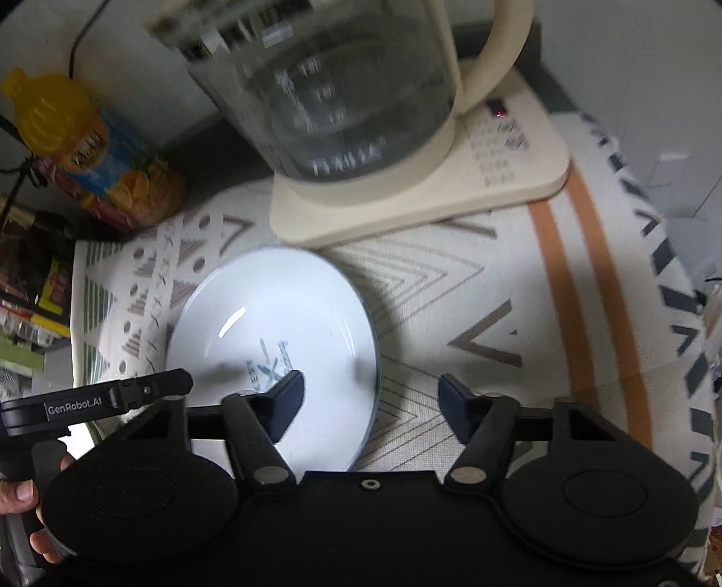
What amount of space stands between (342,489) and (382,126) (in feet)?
0.54

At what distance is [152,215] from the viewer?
1.082 feet

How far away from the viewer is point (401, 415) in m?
0.19

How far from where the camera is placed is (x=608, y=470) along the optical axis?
0.160 ft

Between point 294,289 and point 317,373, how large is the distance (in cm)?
5.9

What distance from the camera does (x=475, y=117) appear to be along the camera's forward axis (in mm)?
221

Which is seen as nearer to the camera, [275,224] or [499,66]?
[499,66]

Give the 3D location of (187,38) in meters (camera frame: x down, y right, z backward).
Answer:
(-0.128, -0.090, -0.110)

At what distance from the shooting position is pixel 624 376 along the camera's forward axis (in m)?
0.15

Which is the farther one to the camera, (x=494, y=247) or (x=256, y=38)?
(x=494, y=247)

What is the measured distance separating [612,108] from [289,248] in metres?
0.43

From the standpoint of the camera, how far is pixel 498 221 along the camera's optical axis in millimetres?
213

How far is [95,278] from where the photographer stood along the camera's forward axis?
1.086 ft

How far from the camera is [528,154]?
19.6 cm

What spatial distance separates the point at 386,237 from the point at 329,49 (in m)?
0.14

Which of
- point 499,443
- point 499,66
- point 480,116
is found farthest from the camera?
point 480,116

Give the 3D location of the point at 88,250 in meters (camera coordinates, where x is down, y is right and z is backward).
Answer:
(-0.062, -0.368, -0.321)

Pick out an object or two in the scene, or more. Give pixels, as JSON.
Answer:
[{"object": "glass kettle", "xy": [325, 76]}]
